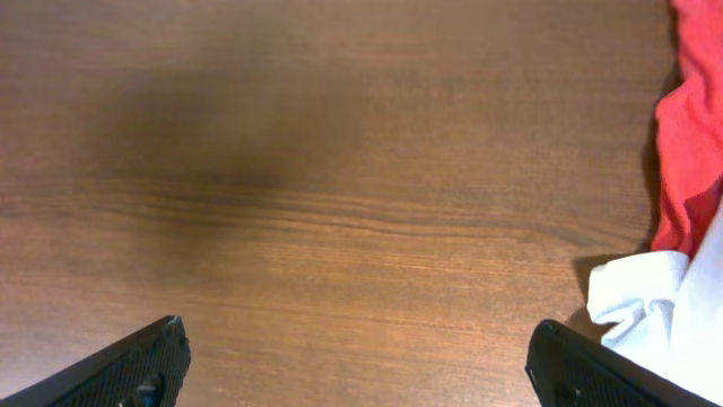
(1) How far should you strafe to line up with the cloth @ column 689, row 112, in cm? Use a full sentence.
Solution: The lateral move that lines the hand up with the cloth @ column 689, row 112 is 28.4 centimeters right.
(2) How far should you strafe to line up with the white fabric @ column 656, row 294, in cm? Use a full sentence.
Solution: The lateral move that lines the hand up with the white fabric @ column 656, row 294 is 22.2 centimeters right.
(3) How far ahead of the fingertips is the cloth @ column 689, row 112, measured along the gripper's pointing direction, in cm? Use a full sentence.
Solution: Ignoring sideways offset, the cloth @ column 689, row 112 is ahead of the fingertips along the approach axis by 24.8 centimeters.
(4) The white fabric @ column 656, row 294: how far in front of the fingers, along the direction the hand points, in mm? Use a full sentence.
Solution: The white fabric @ column 656, row 294 lies ahead of the gripper tips, along the gripper axis, by 148 millimeters.
